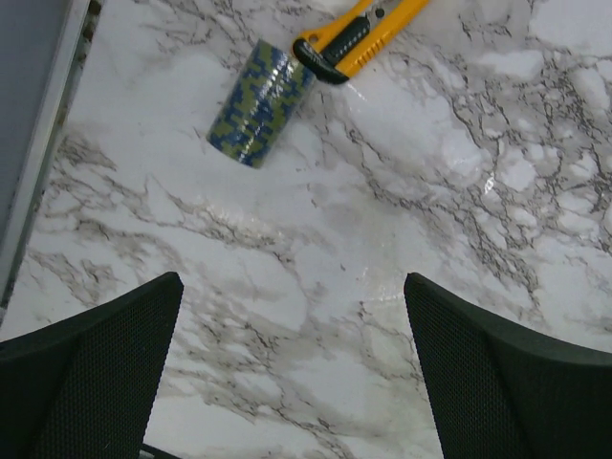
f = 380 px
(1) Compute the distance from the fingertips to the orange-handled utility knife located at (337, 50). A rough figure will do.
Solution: 15 cm.
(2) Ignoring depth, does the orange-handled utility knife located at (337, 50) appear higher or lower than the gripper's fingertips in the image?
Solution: Higher.
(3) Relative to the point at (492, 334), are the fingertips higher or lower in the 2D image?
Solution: Higher.
